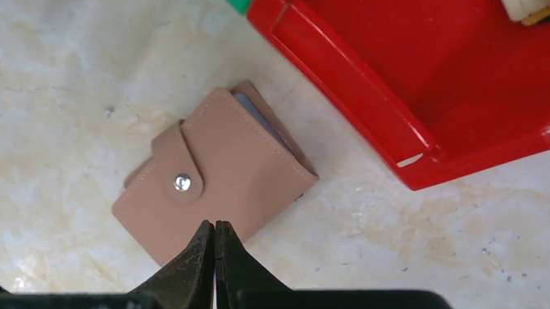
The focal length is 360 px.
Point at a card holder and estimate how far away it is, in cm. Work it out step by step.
Pixel: (220, 173)
Edges: (138, 241), (280, 123)
Apparent size = sqrt((280 - 138)^2 + (241 - 123)^2) = 185 px
Actual size: about 11.1 cm
Distance from the camera = focal length * actual size / apparent size = 360 * 11.1 / 185 = 21.6 cm
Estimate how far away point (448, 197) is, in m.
0.196
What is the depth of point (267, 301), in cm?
3.4
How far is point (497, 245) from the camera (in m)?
0.196
